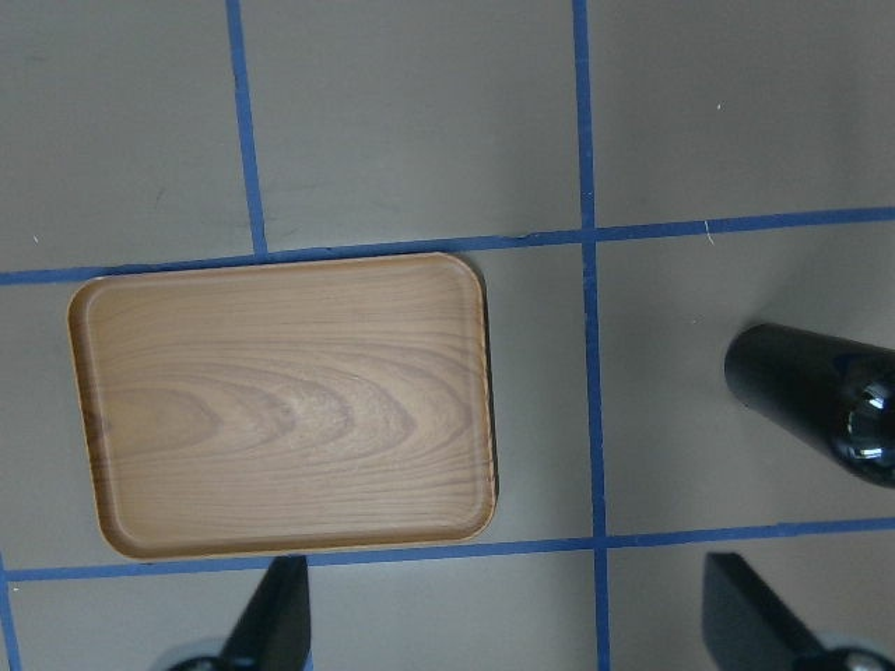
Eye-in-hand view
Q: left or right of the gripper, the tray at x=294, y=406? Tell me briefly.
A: Left, as far as I can tell.
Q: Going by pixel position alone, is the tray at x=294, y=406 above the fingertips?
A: Yes.
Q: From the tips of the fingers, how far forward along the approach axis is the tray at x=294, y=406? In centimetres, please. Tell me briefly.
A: Estimated 33.7cm.
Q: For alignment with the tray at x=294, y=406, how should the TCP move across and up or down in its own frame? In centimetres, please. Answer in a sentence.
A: It's 13.4cm to the left and 3.1cm down in the gripper's frame.
